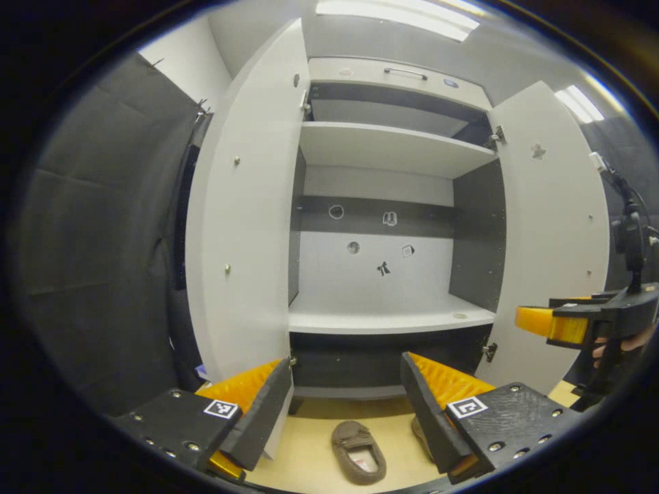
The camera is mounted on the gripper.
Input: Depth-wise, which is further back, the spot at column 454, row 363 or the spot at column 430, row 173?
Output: The spot at column 430, row 173.
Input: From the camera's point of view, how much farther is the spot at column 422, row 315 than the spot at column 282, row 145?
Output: 5.2 inches.
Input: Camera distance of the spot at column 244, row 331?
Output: 7.6 inches.
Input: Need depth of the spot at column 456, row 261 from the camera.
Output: 22.7 inches.
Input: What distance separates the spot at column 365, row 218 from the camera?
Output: 23.6 inches.
